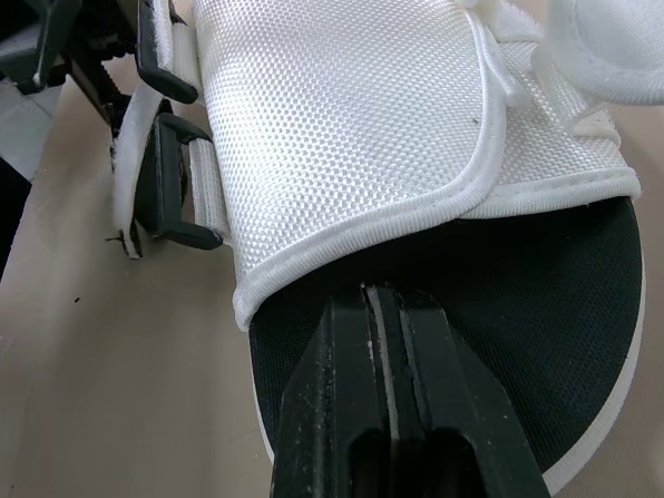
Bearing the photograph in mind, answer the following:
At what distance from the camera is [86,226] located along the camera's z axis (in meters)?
0.19

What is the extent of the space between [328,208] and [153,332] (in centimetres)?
8.6

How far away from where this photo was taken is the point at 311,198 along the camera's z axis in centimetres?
9.1

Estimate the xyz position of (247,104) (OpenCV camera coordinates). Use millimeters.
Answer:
(-21, -36, 109)

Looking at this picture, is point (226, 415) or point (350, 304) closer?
point (350, 304)

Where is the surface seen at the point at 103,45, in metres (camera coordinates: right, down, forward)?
(-0.083, -0.074, 0.159)

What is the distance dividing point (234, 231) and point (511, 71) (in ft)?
0.26

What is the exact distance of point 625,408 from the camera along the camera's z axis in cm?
9.1

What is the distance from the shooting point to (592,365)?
0.262ft

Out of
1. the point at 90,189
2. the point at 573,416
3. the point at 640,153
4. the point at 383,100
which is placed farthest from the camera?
the point at 90,189

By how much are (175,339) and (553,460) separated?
0.11 meters

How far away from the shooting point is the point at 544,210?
90 mm

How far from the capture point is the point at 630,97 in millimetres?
83

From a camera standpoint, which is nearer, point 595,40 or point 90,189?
point 595,40

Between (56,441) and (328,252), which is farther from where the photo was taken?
(56,441)

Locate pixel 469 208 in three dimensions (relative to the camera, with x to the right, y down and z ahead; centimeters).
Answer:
(2.7, -0.8, 8.6)

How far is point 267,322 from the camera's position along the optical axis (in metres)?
0.11

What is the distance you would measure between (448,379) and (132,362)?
0.367ft

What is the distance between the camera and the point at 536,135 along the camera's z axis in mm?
96

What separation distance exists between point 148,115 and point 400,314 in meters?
0.11

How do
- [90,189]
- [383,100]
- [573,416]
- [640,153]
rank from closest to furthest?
[573,416] < [383,100] < [640,153] < [90,189]

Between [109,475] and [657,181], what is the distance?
17.4 cm

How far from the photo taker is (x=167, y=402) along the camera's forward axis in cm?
12.5
